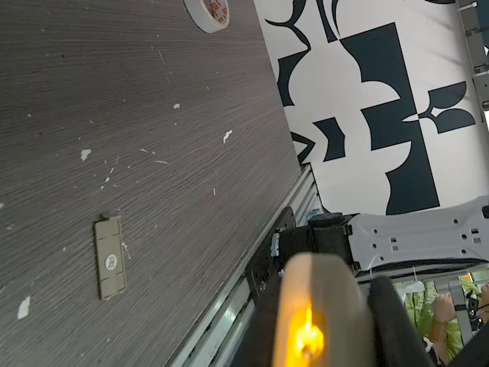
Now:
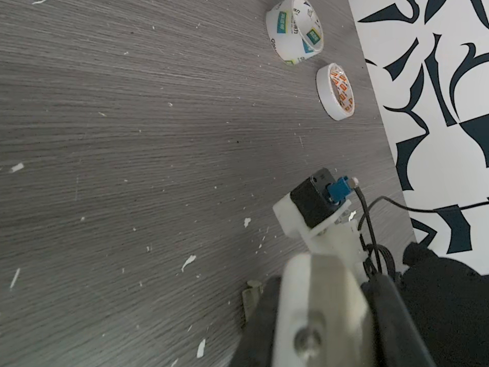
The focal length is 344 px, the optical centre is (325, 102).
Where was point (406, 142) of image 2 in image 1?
[288, 58]
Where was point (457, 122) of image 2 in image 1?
[337, 38]
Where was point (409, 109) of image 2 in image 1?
[291, 24]
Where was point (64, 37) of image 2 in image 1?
out of view
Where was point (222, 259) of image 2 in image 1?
[49, 202]
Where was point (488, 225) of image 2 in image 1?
[360, 134]
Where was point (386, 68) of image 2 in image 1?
out of view
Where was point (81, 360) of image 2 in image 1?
out of view
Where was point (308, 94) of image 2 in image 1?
out of view
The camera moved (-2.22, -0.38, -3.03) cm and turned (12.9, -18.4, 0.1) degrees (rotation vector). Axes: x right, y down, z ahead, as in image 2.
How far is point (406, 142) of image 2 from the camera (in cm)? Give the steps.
Match in image 1: (288, 58)
Lens distortion: small
Without the rotation = (288, 58) rotated by (-12.9, 18.4, -0.1) degrees = (400, 136)
Shift in x = 400 - 406 = -6 px, too small to triangulate
Estimated depth ~ 85.5 cm
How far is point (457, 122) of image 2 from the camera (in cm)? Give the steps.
Match in image 1: (337, 38)
Lens distortion: small
Without the rotation = (337, 38) rotated by (-12.9, 18.4, -0.1) degrees = (452, 115)
Shift in y = 115 - 122 = -7 px, too small to triangulate
Estimated depth ~ 80.4 cm
